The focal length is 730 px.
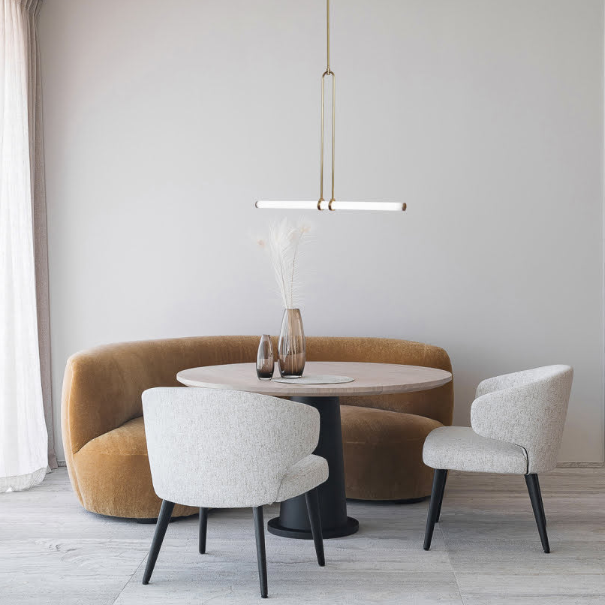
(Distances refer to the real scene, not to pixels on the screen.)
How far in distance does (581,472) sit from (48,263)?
343cm

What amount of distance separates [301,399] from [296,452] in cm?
69

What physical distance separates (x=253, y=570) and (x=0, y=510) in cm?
147

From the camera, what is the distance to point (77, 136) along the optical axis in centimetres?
449

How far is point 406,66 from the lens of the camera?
14.6ft

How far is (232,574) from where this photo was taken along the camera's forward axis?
2.70 meters

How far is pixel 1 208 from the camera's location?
393cm

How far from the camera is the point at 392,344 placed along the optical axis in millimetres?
4230

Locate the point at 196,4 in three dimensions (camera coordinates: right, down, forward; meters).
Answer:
(-0.65, -1.82, 4.47)

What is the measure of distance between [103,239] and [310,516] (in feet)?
8.08

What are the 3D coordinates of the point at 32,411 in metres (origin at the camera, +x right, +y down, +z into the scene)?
(-1.51, 0.61, 4.10)

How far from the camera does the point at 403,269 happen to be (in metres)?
4.49

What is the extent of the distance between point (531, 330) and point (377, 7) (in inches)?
85.7

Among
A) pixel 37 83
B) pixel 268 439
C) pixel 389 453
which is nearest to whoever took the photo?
pixel 268 439

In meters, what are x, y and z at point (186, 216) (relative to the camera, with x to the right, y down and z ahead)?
(-0.71, -0.53, 4.52)

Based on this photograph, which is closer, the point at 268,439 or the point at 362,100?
the point at 268,439

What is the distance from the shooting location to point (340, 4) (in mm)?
4449

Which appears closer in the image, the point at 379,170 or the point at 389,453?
the point at 389,453

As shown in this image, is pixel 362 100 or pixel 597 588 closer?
pixel 597 588

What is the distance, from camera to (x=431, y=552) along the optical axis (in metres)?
2.92

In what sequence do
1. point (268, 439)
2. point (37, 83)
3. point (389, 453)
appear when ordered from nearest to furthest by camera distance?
point (268, 439) → point (389, 453) → point (37, 83)

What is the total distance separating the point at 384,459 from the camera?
3.64 meters

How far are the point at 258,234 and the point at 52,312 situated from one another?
4.46 feet
